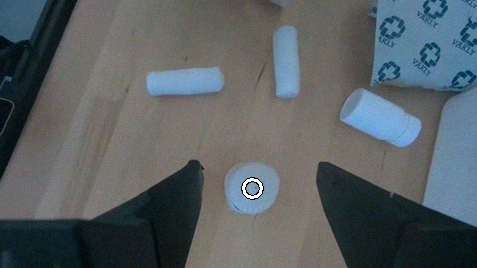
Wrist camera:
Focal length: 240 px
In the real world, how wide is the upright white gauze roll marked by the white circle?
4.9 cm.
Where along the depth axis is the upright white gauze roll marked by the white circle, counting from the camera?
21.4 cm.
